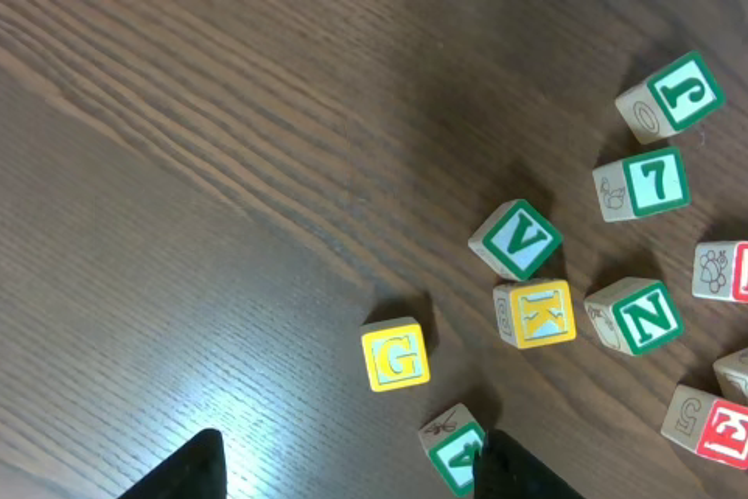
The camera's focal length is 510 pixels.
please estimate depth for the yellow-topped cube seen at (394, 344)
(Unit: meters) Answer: Around 0.251 meters.
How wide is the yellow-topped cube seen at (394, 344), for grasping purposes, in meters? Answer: Around 0.030 meters.
